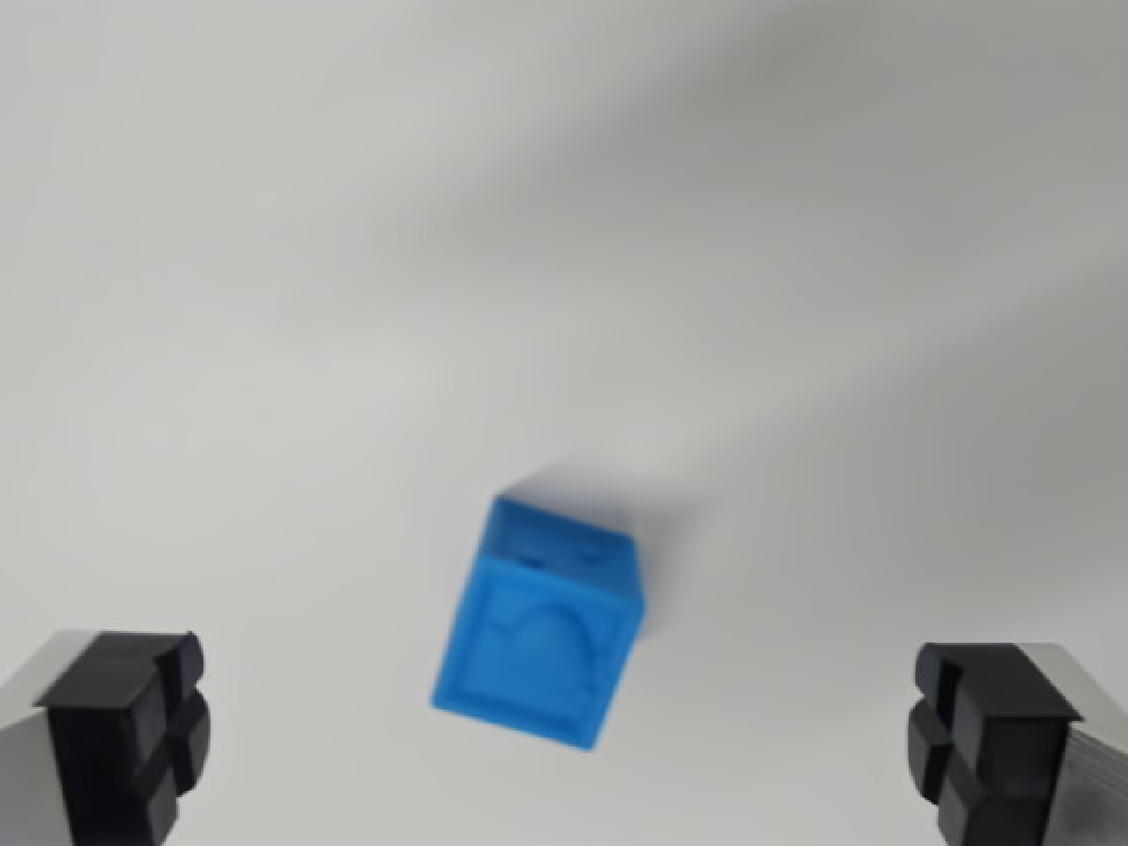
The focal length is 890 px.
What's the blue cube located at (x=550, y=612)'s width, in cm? I'd say 5.2 centimeters.
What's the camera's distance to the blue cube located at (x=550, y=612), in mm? The depth is 266 millimeters.
